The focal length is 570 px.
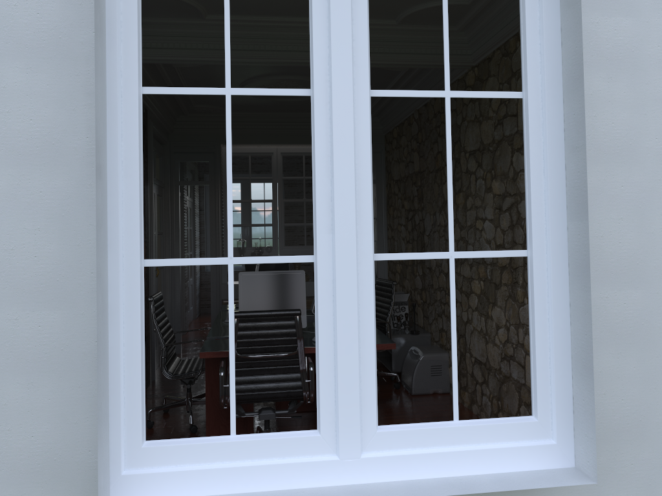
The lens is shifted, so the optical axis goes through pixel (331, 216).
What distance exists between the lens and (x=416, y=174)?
20.4ft

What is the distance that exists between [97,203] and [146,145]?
4.35 metres

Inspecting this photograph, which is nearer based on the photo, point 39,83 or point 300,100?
point 39,83

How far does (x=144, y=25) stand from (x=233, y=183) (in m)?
3.79

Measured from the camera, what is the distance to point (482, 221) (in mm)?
4399

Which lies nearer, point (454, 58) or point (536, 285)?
point (536, 285)

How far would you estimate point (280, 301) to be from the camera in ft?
13.6

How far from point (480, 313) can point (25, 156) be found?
353 cm

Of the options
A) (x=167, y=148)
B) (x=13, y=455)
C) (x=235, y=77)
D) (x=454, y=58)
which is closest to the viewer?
(x=13, y=455)

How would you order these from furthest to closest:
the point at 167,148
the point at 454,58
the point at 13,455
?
1. the point at 167,148
2. the point at 454,58
3. the point at 13,455

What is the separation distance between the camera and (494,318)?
4198 millimetres

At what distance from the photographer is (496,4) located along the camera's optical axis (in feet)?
12.4

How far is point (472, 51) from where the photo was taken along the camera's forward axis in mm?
4424

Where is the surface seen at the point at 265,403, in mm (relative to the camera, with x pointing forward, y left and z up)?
(5017, 575, -1649)

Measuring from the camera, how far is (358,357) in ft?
6.03

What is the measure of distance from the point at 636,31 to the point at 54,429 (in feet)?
8.14

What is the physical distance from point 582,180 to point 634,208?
1.41 ft

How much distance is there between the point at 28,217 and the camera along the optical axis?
72.9 inches

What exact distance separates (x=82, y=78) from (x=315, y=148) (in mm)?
805

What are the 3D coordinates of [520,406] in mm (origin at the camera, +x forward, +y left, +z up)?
(3800, -1260, -1266)

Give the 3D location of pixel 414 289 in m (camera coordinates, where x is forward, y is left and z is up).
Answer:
(6.36, -0.92, -0.82)

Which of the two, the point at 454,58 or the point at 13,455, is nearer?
the point at 13,455

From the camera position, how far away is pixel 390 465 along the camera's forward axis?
184cm
